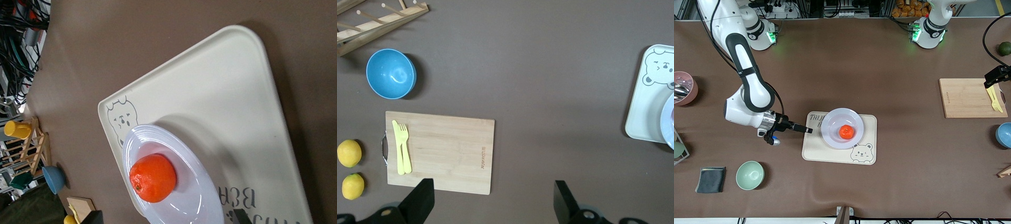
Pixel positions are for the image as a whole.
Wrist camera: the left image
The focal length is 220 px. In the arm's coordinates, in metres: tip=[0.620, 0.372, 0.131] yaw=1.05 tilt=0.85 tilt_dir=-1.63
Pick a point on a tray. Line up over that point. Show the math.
Tray: at (227, 97)
Going straight down, the gripper lands at: (253, 149)
Error right in the picture ≈ -0.038 m
Error up in the picture ≈ 0.053 m
Picture right, in the arm's axes = (cos(yaw), sin(yaw)) = (cos(1.05), sin(1.05)) = (0.498, 0.867)
Picture up, in the arm's axes = (-sin(yaw), cos(yaw)) = (-0.867, 0.498)
Move = error right × picture right + error up × picture up = -0.038 × (0.498, 0.867) + 0.053 × (-0.867, 0.498) = (-0.065, -0.007) m
New position = tip + move = (0.620, 0.372) + (-0.065, -0.007) = (0.555, 0.365) m
Length of the move = √((-0.065)² + (-0.007)²) = 0.065 m
Lined up already (within 0.02 m)? 0.065 ≥ 0.02, so no
